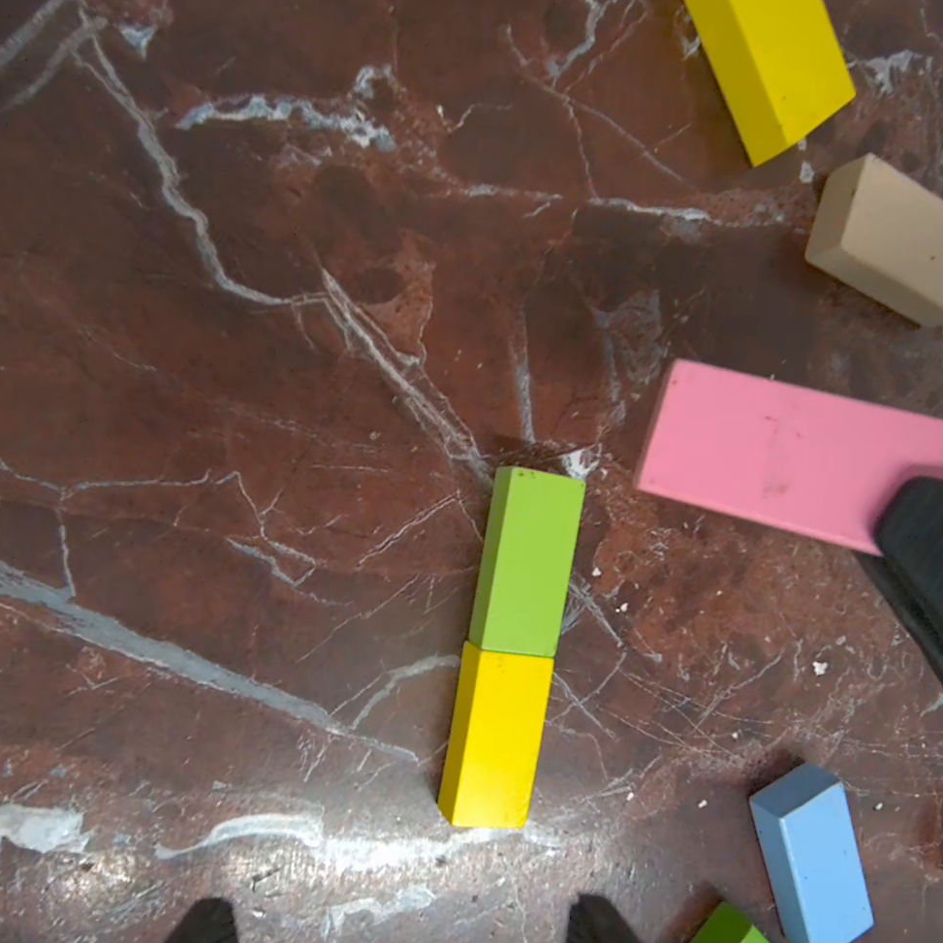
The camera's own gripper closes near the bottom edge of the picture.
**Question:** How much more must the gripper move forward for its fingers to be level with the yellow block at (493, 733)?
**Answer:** roughly 8.7 cm

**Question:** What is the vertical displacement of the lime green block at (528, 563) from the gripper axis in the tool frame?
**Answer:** up 0.3 cm

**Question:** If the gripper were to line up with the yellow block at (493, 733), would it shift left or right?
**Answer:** right

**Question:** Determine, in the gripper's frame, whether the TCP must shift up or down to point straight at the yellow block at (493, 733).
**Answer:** down

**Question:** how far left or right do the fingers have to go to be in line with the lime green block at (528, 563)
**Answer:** right 3.6 cm

